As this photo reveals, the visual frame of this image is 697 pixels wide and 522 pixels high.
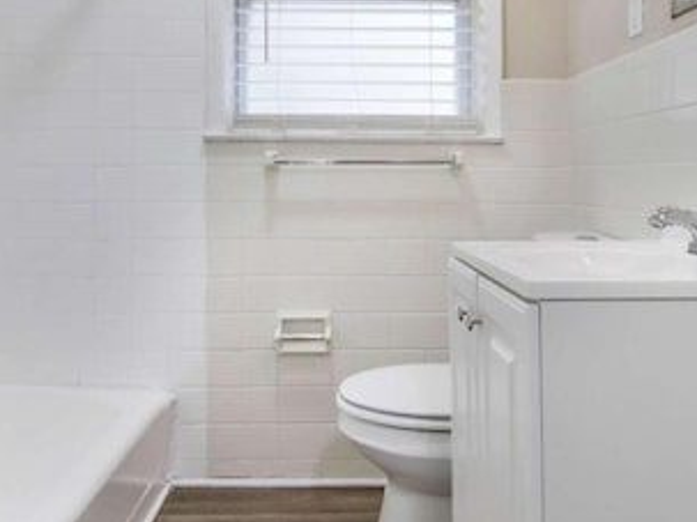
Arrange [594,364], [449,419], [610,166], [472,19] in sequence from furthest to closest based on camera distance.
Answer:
[472,19] > [610,166] > [449,419] > [594,364]

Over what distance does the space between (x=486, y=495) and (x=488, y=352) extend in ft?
0.73

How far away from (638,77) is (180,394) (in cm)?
163

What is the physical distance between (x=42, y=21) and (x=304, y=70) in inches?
33.7

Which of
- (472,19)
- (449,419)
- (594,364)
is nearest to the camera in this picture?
(594,364)

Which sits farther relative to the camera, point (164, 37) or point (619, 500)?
point (164, 37)

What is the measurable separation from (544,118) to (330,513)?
1.37 m

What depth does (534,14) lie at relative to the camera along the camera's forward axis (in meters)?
2.06

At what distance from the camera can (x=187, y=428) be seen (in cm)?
218

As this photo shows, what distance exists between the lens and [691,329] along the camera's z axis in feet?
2.71

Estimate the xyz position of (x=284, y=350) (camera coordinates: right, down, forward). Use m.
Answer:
(-0.20, 0.27, 2.13)

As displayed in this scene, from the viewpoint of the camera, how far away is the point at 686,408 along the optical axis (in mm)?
829

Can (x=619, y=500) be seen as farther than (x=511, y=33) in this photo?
No

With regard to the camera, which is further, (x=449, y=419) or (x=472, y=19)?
(x=472, y=19)

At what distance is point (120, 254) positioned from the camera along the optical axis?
6.94ft

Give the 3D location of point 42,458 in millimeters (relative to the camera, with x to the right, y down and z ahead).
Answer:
(-839, 529, 1893)

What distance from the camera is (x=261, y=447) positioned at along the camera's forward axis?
2.19 m

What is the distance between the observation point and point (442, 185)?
210cm

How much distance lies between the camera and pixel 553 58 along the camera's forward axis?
6.83 ft

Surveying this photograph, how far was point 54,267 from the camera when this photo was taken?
6.97ft

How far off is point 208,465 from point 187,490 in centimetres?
9

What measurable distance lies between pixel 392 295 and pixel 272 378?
46 cm

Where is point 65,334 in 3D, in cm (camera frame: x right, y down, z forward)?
(-90, 22, 215)
